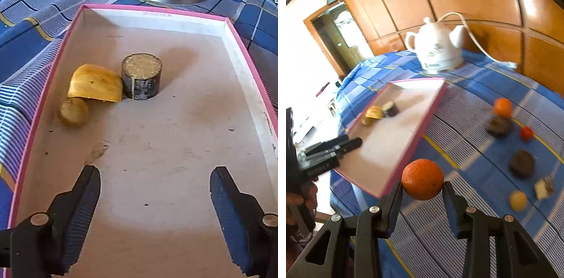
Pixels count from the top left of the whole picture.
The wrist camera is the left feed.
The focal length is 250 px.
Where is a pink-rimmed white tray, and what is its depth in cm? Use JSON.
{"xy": [253, 82], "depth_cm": 22.5}
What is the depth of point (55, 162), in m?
0.17
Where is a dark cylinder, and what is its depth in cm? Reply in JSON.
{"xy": [141, 76], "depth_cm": 20.5}
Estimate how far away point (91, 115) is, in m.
0.20
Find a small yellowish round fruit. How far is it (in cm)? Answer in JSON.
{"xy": [74, 113], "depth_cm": 18.1}
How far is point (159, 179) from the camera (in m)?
0.17
